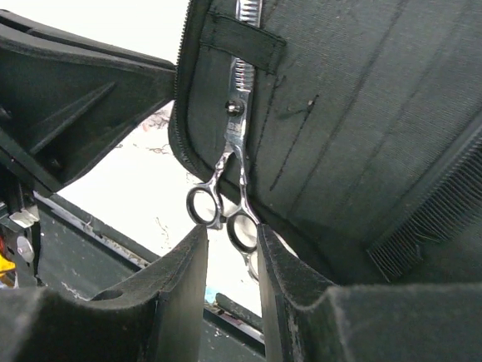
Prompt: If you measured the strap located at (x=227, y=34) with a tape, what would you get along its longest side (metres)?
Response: 0.042

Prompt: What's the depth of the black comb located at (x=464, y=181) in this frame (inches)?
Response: 4.9

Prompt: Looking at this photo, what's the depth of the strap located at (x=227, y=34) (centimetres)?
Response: 15.6

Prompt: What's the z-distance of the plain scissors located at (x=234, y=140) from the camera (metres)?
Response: 0.169

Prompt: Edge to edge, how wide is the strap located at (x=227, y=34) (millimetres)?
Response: 15

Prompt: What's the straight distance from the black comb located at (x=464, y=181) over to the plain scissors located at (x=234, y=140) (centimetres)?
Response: 10.3

